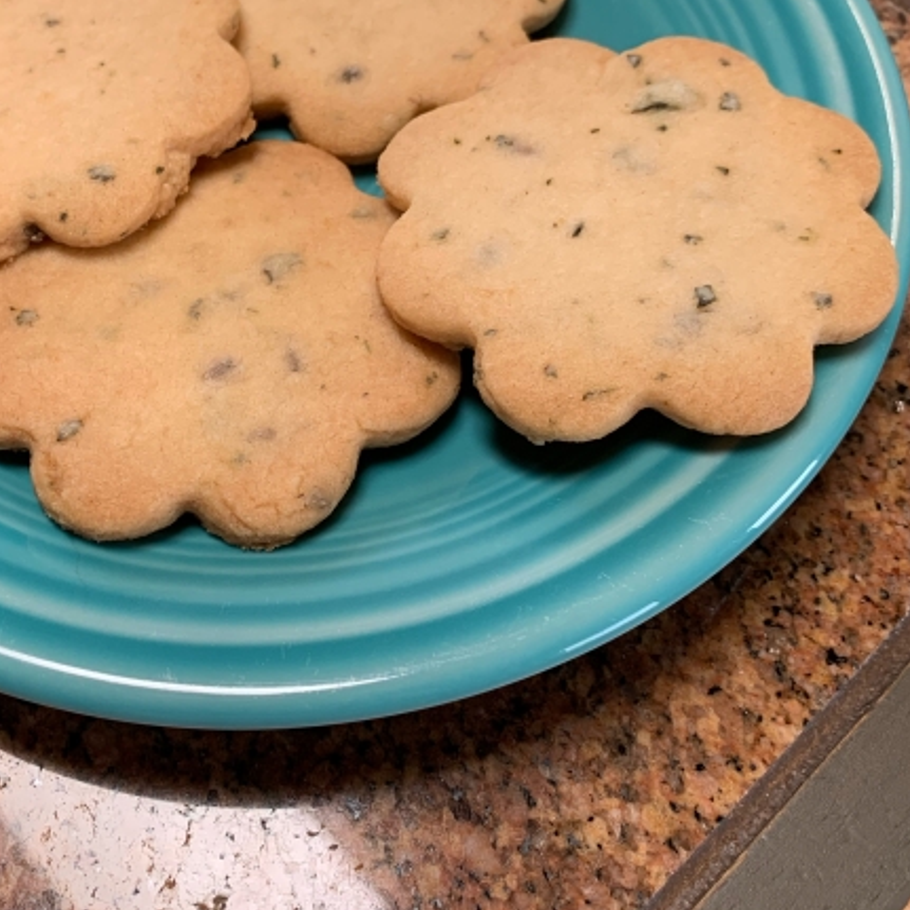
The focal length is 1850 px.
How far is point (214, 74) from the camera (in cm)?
28.9
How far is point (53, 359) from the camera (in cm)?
27.3
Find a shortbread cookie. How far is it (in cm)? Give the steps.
Location: (636, 237)
Edges: (395, 224), (894, 258)
Apparent size = √((894 − 395)² + (258 − 224)²) = 500 px
Real size ≈ 7.3 cm
Depth = focal length × real size / apparent size = 1850 × 7.3 / 500 = 27.0 cm
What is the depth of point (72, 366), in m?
0.272
